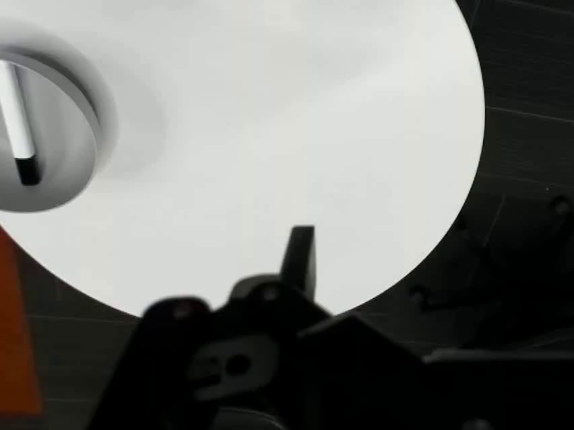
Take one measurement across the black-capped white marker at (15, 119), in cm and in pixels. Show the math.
Real span ~ 14.0 cm
Edge pixels: (0, 59), (32, 185)
Span in the image = sqrt((32 - 0)**2 + (185 - 59)**2) = 130 px
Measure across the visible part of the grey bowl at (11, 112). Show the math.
Real span ~ 16.4 cm
Edge pixels: (11, 52), (11, 211)
Span in the image = 211 - 52 = 159 px
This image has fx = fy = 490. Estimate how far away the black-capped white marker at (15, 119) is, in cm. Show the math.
Distance from the camera = focal length * real span / span in the image = 490 * 14.0 / 130 = 52.8 cm
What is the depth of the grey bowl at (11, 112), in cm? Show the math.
Distance from the camera = focal length * real span / span in the image = 490 * 16.4 / 159 = 50.5 cm
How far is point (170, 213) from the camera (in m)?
0.625
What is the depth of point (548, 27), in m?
1.232
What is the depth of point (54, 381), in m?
1.773
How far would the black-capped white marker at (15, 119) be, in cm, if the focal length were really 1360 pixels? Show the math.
Distance from the camera = focal length * real span / span in the image = 1360 * 14.0 / 130 = 146.5 cm
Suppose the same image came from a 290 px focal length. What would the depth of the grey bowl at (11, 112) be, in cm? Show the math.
Distance from the camera = focal length * real span / span in the image = 290 * 16.4 / 159 = 29.9 cm
